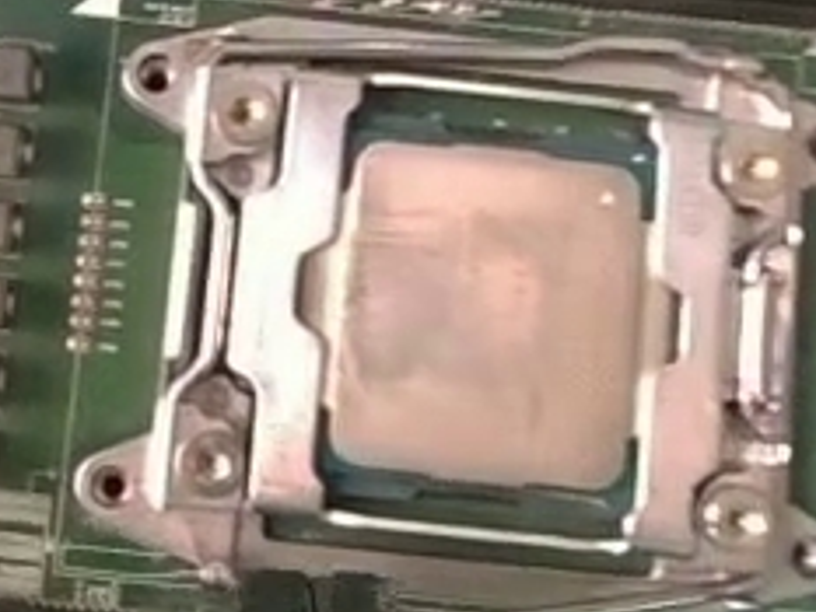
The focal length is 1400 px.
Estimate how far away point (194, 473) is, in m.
0.180
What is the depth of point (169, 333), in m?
0.183
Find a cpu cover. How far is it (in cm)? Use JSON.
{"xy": [726, 295], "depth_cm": 18.4}
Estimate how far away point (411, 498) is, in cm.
18.3
